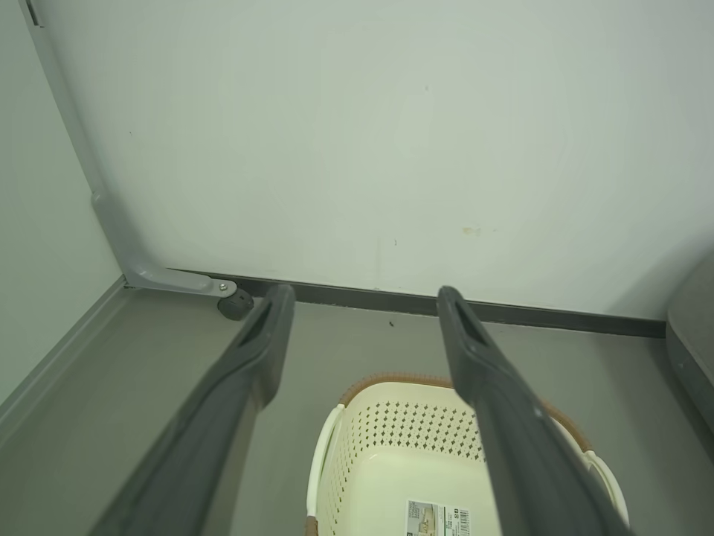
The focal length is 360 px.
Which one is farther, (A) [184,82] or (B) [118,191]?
(B) [118,191]

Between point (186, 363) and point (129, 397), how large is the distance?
0.315 ft

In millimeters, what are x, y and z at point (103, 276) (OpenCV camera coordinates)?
(-440, 15, 623)

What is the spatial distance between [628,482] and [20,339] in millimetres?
891

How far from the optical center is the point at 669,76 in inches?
17.57

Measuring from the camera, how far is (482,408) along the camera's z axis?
0.263ft

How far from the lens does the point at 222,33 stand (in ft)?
1.566

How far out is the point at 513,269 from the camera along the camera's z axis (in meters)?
0.655

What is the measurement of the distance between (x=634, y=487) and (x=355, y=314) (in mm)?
526

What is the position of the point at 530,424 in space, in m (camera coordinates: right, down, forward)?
(0.034, 0.031, 0.068)

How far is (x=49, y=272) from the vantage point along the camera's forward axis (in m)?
0.518

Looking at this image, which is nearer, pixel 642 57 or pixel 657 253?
pixel 642 57

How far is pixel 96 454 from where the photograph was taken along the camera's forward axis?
48.1 cm

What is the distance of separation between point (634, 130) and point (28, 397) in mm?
940

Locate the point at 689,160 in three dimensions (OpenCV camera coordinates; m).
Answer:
(0.486, -0.158, 0.505)

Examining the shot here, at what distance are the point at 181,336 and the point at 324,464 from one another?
1.360 ft

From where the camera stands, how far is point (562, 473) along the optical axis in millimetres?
59

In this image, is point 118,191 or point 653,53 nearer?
point 653,53

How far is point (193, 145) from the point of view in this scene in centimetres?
57.3

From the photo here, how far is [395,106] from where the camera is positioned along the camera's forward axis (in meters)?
0.511

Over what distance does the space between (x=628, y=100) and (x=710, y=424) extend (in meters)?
0.521
